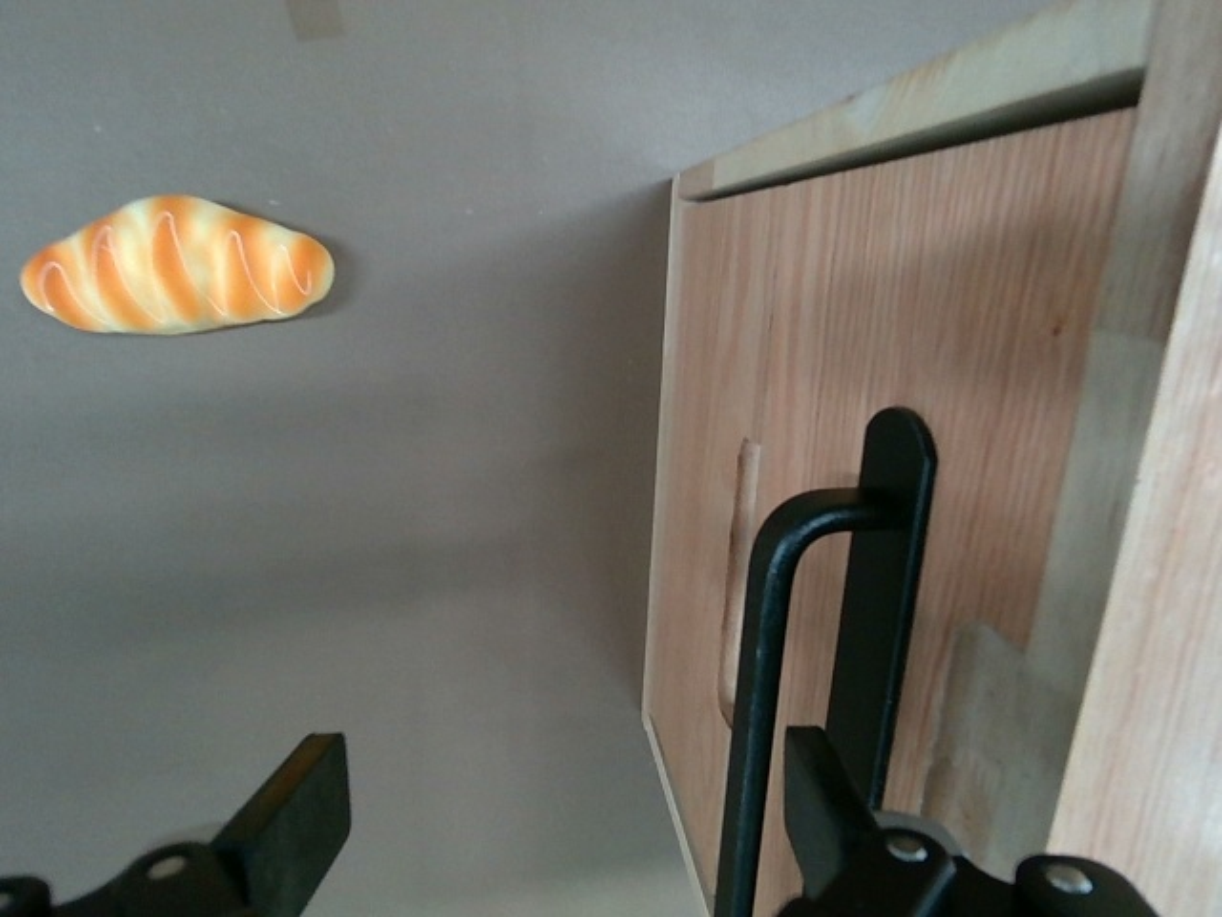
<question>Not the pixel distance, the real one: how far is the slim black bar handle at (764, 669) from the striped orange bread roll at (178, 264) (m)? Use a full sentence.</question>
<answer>The segment joining the slim black bar handle at (764, 669) and the striped orange bread roll at (178, 264) has a length of 0.322 m.</answer>
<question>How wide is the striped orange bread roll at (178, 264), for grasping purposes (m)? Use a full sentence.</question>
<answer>Measured across, the striped orange bread roll at (178, 264) comes to 0.064 m.</answer>
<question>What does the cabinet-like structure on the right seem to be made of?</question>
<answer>It seems to be made of light-coloured wood with a visible grain.</answer>
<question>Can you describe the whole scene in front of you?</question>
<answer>A bread-shaped item with orange stripes lies on a plain grey surface at the left. On the right is a wooden structure with a black bar handle, and my two dark gripper fingers reach in from the bottom edge.</answer>
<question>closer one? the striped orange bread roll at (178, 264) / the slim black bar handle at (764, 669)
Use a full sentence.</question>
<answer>Measured from the camera, the closer of the striped orange bread roll at (178, 264) and the slim black bar handle at (764, 669) is the slim black bar handle.</answer>
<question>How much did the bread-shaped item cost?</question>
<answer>I can't tell its price from the photo.</answer>
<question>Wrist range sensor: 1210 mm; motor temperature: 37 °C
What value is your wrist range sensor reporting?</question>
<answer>1210 mm.</answer>
